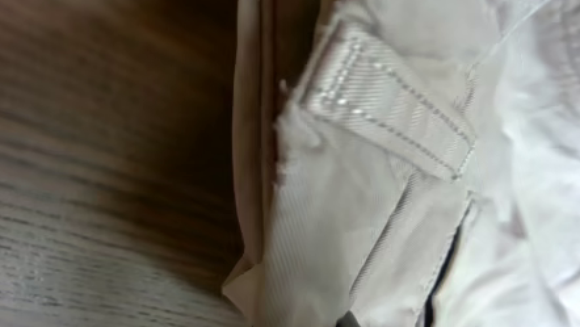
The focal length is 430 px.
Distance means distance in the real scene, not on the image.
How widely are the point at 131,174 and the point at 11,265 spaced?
0.172ft

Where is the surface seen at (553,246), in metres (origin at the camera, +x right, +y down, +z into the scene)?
(0.172, 0.054, 0.268)

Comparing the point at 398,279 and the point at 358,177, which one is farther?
the point at 398,279

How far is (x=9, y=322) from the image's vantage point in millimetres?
159

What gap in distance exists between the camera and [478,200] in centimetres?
22.3

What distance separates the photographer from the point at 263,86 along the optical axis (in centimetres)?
14.6

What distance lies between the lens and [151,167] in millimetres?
155

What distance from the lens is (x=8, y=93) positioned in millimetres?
132

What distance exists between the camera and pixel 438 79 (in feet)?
0.594

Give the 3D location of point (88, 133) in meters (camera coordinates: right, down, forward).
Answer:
(-0.066, -0.010, 0.144)

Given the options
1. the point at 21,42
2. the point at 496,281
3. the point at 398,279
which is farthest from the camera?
the point at 496,281

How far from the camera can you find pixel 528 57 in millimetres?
207

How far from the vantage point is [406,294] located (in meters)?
0.221

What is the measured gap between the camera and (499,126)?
8.45 inches

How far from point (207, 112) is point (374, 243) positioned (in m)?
0.096

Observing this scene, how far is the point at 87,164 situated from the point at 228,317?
0.093m

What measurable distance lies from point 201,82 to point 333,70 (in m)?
0.046

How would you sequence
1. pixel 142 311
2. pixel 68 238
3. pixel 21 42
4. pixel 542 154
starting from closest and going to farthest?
pixel 21 42 → pixel 68 238 → pixel 142 311 → pixel 542 154

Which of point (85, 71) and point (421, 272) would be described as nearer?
point (85, 71)

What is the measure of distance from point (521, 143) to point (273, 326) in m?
0.203

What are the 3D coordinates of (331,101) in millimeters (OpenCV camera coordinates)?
(14, -21, 149)

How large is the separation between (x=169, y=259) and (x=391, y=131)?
10.2 centimetres

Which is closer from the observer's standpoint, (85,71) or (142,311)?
(85,71)
